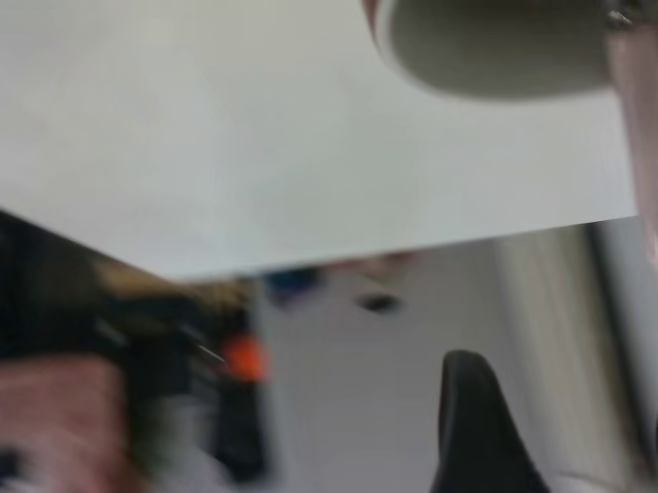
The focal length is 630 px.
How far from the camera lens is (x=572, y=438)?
3.547 ft

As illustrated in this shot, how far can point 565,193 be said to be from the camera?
0.48 metres

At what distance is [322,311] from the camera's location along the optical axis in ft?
4.47

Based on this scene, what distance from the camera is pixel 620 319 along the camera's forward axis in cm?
102.6

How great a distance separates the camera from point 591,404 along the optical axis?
1034 mm

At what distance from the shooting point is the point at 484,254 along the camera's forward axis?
52.47 inches

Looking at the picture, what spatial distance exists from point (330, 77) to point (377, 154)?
0.09 metres

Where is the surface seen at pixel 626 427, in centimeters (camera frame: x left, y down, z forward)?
(-45.7, 27.4, 100.1)

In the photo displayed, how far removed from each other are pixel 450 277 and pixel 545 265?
0.27 m

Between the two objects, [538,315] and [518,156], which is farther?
[538,315]

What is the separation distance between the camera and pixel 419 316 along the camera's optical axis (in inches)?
52.22

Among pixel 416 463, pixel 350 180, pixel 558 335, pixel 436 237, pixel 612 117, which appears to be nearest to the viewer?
pixel 612 117

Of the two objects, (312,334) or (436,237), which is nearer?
(436,237)

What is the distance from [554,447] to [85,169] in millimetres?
1034

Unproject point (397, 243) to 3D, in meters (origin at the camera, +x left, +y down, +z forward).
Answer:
(-0.056, -0.009, 0.570)

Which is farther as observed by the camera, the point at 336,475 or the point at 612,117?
the point at 336,475

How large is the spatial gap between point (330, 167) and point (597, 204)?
0.24 metres

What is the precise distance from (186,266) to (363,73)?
1.189ft

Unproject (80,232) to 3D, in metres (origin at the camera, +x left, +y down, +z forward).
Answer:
(0.205, -0.017, 0.510)

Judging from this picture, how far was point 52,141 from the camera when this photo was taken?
36.3 centimetres

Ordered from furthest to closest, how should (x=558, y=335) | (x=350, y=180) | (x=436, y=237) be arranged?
(x=558, y=335) → (x=436, y=237) → (x=350, y=180)

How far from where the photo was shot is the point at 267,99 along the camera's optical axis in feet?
1.10

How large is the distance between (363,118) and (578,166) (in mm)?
167
